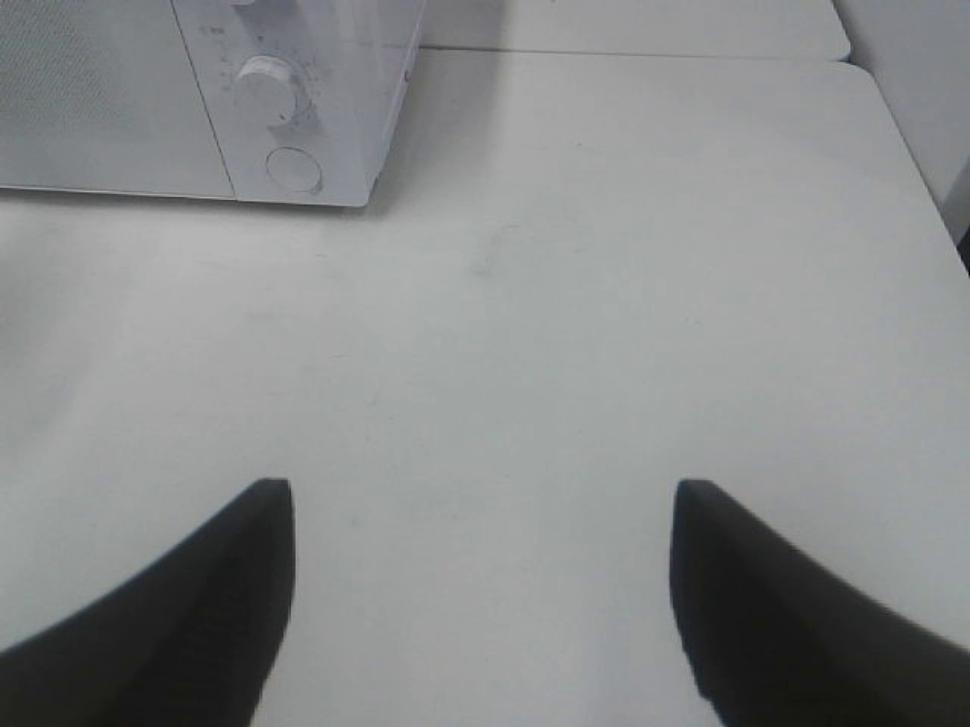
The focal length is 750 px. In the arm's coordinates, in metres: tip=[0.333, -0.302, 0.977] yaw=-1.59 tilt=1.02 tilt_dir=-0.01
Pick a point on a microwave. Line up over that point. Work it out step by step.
Microwave: at (153, 91)
Where the gripper would land: below the picture
Offset right in the picture ≈ -0.198 m
Offset up in the picture ≈ 0.359 m
Picture right, in the arm's axes = (cos(yaw), sin(yaw)) = (cos(-1.59), sin(-1.59)) = (-0.019, -1.000)
Picture up, in the arm's axes = (-sin(yaw), cos(yaw)) = (1.000, -0.019)
Move = offset right × picture right + offset up × picture up = -0.198 × (-0.019, -1.000) + 0.359 × (1.000, -0.019) = (0.363, 0.191) m
New position = tip + move = (0.333, -0.302) + (0.363, 0.191) = (0.696, -0.111) m
Length of the move = √(0.363² + 0.191²) = 0.410 m
Lined up before moving (within 0.02 m)? 0.410 ≥ 0.02, so no
